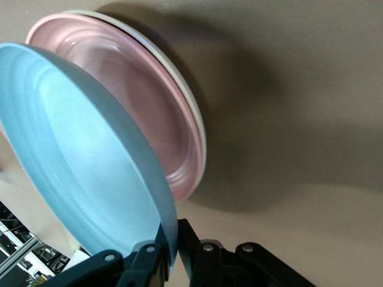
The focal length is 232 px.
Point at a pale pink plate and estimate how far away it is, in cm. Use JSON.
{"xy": [138, 101], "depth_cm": 20.4}
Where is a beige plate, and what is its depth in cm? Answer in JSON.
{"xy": [179, 78], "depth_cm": 16.1}
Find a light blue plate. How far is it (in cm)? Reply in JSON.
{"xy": [78, 149], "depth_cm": 20.0}
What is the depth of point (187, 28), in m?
0.167
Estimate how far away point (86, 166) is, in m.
0.207
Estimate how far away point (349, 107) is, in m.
0.147
